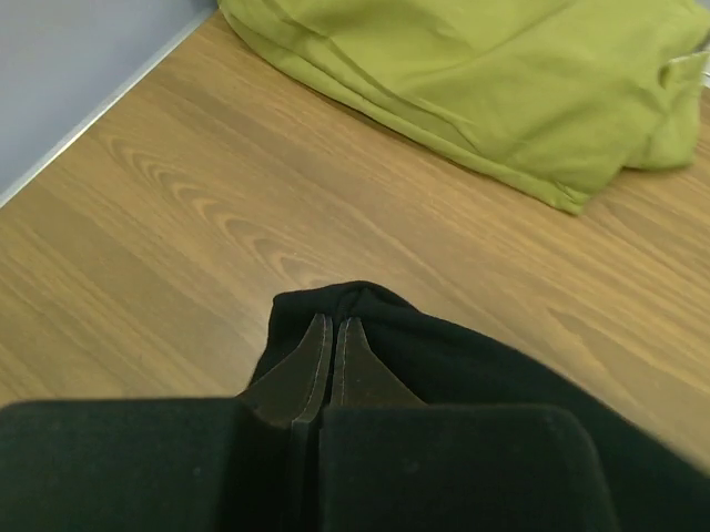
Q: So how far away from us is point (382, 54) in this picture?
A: 30.6 centimeters.
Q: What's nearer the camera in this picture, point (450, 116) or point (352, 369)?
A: Point (352, 369).
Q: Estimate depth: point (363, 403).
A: 7.6 centimeters.
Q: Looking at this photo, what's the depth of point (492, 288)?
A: 29.2 centimeters.
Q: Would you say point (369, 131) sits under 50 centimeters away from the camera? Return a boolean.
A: True
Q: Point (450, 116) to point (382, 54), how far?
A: 6.7 centimeters.
